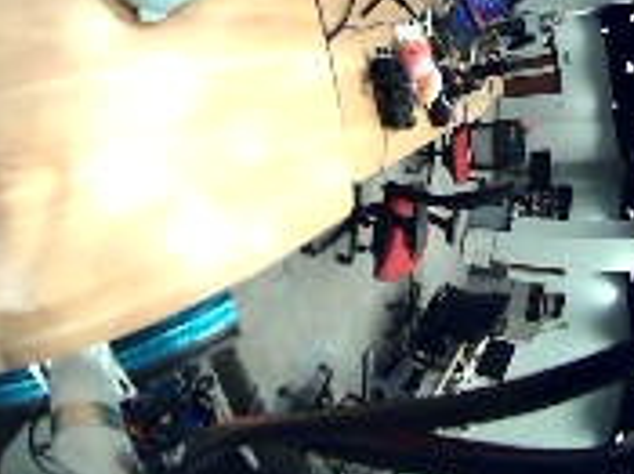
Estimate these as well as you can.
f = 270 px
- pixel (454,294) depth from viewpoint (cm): 247.3
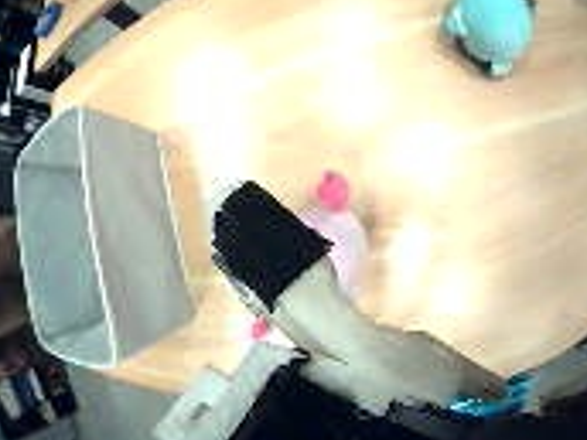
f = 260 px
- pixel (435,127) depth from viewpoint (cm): 29.9
